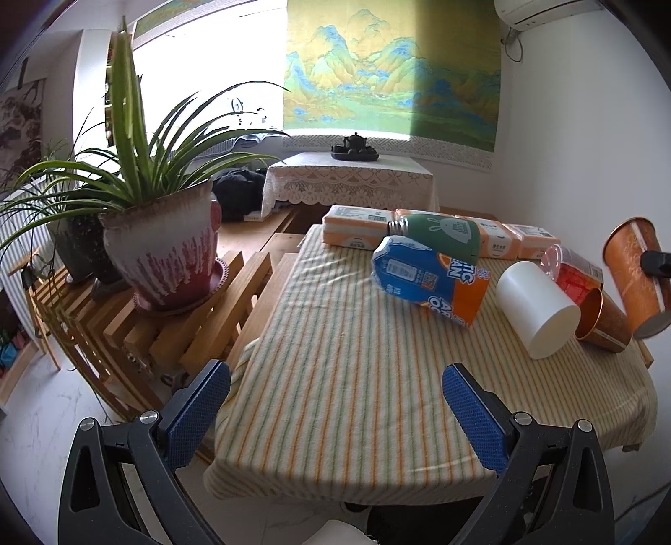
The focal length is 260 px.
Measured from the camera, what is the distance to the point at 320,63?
1.182 m

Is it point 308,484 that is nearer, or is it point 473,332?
point 308,484

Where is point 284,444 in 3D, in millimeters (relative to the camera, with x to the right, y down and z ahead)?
(-35, 108, 149)

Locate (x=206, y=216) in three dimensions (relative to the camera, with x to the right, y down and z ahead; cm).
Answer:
(-14.2, -7.4, 24.7)

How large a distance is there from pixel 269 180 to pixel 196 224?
0.883 metres

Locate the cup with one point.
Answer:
[637,273]

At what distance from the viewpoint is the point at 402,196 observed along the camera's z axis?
0.988m

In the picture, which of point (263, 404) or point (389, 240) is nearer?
point (263, 404)

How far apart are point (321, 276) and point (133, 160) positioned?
10.20 inches

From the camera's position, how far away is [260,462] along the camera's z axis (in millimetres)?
136

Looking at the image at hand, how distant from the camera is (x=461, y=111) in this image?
1254 millimetres

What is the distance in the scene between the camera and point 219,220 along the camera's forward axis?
27.8 centimetres

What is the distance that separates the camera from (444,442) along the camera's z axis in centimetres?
14.9

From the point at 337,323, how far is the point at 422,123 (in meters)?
1.632

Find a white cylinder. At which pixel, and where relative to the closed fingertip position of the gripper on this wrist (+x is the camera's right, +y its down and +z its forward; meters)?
(538, 308), offset (0.191, -0.013, 0.058)

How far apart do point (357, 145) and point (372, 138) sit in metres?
0.430

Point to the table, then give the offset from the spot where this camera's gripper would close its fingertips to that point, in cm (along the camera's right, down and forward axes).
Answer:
(356, 377), offset (1.6, 4.0, 6.9)

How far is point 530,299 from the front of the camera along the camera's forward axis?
20.2 cm

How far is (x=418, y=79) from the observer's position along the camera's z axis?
3.862 ft

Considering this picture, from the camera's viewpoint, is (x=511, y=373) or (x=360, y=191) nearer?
(x=511, y=373)
